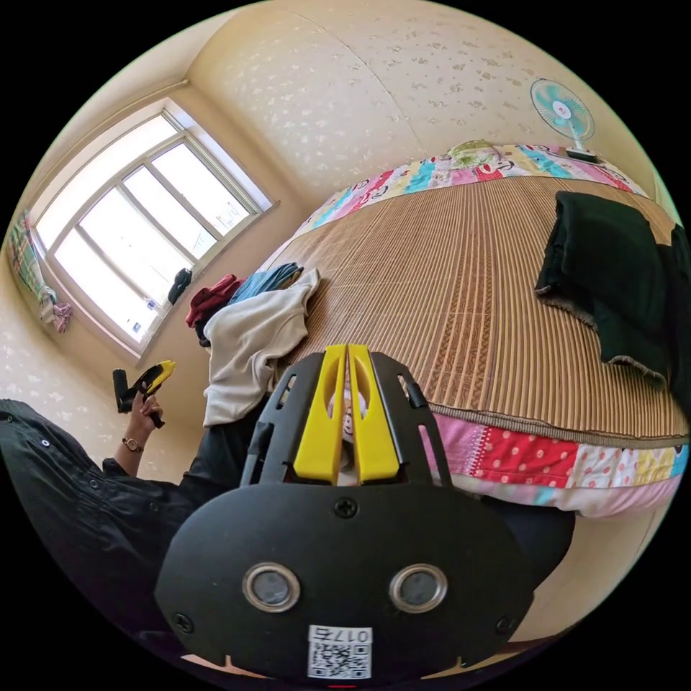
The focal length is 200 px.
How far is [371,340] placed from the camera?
369mm

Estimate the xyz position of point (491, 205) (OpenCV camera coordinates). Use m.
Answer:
(0.424, -0.435, 0.410)

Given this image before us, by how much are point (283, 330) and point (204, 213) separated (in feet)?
6.739

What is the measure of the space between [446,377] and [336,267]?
0.519 metres

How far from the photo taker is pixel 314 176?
5.135 feet

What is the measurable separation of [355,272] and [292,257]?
0.637 m

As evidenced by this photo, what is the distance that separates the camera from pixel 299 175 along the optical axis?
1.600m

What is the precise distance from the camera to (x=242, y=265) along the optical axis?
1.688 m

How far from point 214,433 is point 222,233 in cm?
205.7

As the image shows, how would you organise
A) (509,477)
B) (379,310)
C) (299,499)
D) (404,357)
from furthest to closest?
(379,310) > (404,357) > (509,477) > (299,499)

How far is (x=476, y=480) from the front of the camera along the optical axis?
188 millimetres

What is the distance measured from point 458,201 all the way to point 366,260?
40.1 cm

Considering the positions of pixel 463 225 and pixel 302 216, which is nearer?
pixel 463 225

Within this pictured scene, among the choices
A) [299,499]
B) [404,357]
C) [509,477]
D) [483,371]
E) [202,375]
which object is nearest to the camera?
[299,499]

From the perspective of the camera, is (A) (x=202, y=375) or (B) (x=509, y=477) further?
(A) (x=202, y=375)

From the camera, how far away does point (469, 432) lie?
202mm

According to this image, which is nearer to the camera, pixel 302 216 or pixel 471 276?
pixel 471 276

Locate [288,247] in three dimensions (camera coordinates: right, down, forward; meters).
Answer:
(-0.392, -0.698, 1.209)

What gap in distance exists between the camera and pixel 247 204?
168.3cm

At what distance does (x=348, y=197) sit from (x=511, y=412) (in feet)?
5.504

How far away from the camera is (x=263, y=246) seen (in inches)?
69.92

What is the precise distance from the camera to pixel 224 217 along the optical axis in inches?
62.32

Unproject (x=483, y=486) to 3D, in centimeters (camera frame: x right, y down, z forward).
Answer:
(16.5, 16.0, 18.1)
